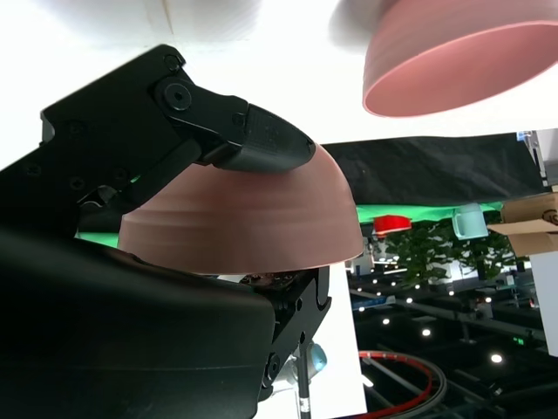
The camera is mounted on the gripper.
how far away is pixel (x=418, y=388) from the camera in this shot 450.8 centimeters from the camera.
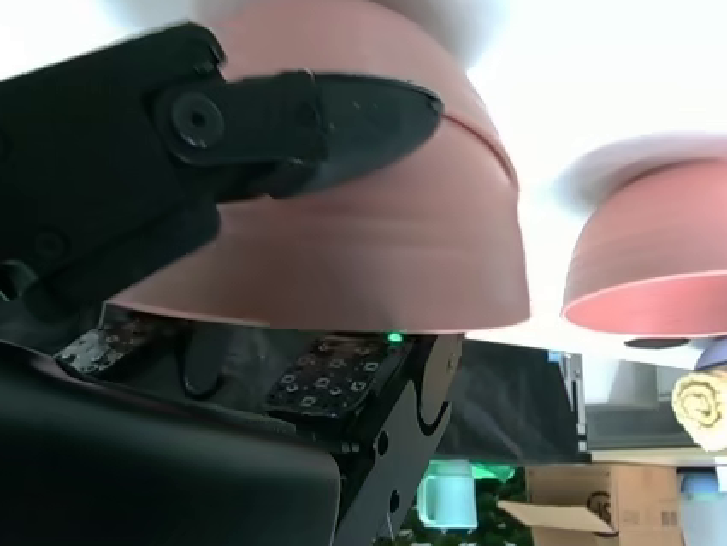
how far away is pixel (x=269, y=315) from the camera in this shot 12.2 centimeters from the camera.
